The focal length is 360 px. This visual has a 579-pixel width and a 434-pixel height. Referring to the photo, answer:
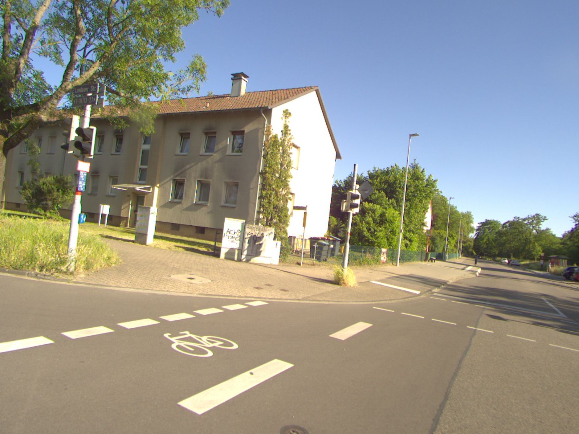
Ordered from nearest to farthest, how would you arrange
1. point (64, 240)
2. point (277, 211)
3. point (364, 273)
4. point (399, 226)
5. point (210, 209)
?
point (64, 240)
point (277, 211)
point (364, 273)
point (210, 209)
point (399, 226)

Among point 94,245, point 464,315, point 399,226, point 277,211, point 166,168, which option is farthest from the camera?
point 399,226

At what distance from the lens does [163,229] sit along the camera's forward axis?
22098 mm

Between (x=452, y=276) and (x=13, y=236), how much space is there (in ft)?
69.5

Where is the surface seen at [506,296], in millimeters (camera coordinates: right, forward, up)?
(9049, 14624, -3191)

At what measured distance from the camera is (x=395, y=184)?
28106 millimetres

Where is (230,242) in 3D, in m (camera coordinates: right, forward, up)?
(-2.18, 13.36, -0.93)

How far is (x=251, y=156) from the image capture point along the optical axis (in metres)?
19.3

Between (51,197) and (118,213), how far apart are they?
4874mm

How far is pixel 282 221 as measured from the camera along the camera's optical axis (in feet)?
46.8

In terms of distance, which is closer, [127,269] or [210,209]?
[127,269]

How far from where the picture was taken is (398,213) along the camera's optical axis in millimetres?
26281

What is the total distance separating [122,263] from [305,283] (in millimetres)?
4939

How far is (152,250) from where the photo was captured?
1270cm

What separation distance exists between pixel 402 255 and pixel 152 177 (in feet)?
59.6

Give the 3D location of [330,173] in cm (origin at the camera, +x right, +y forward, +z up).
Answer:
(300, 2624, 308)

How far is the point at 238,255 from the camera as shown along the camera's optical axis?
44.0 ft

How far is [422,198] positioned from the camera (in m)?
29.5

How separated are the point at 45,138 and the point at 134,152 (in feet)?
36.5

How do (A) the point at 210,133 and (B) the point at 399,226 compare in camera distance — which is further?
(B) the point at 399,226

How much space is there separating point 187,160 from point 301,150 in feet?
22.6

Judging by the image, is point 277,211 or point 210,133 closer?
point 277,211

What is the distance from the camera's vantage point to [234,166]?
19858 millimetres
